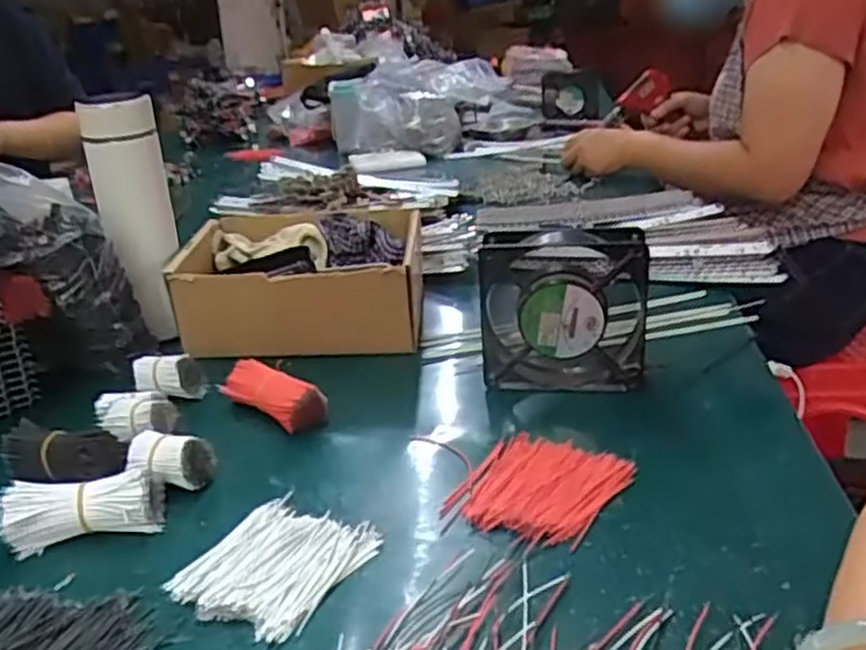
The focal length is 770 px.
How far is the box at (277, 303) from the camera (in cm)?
72.6
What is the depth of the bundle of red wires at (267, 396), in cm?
58.6
